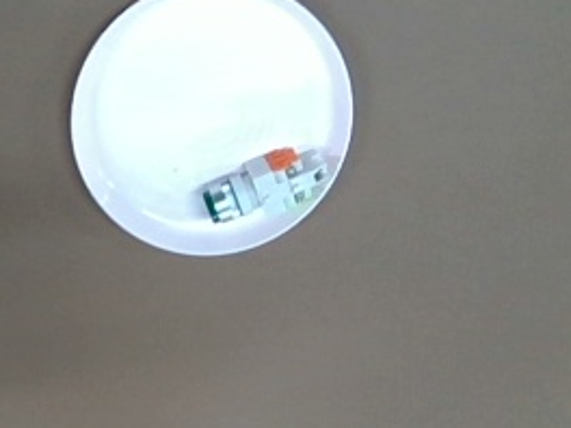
(1) Using depth, how far is point <336, 186> from point <130, 426>? Reply in plain English.
Solution: Point <336, 186> and point <130, 426> sit about 24.4 cm from each other.
(2) Now find how far point <375, 35> is from point <63, 33>. Reply in plain English.
Solution: The vector from point <63, 33> to point <375, 35> has a length of 20.2 cm.
(3) Relative to the camera, is point <130, 426> nearer than point <94, 55>? Reply YES or NO.
Solution: NO
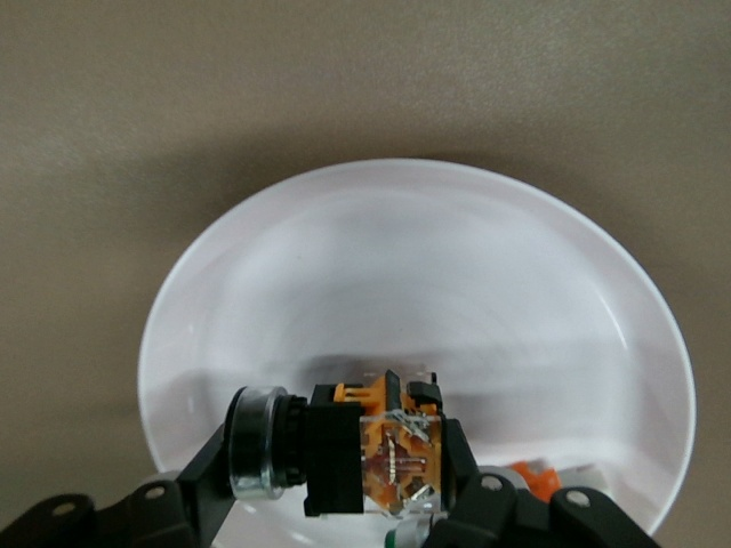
(4) Using depth, how far is point <298, 437> from point <491, 442>? Reply in plain English.
Solution: Point <298, 437> and point <491, 442> sit about 7.5 cm from each other.
(5) Now find how far point <286, 121> is from point <424, 395>. Reply in plain English.
Solution: The vector from point <424, 395> to point <286, 121> has a length of 9.8 cm.
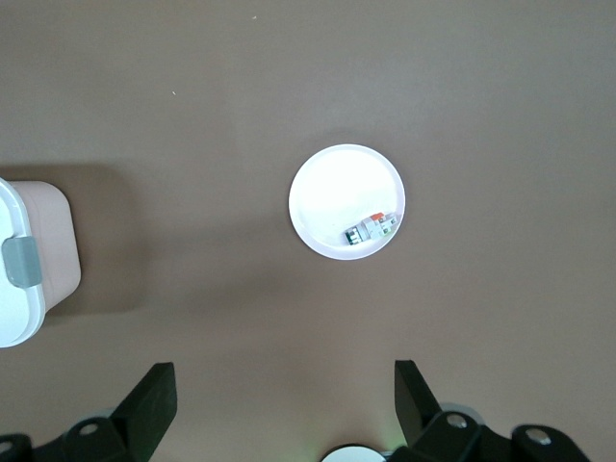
(6) Using depth, how far is point <361, 52> from point <585, 144>? Reply in plain English.
Solution: Point <361, 52> and point <585, 144> sit about 38.7 cm from each other.
(7) Now find how far point <504, 134> is from point <596, 338>. Reply in plain English.
Solution: The vector from point <596, 338> to point <504, 134> has a length of 40.3 cm.
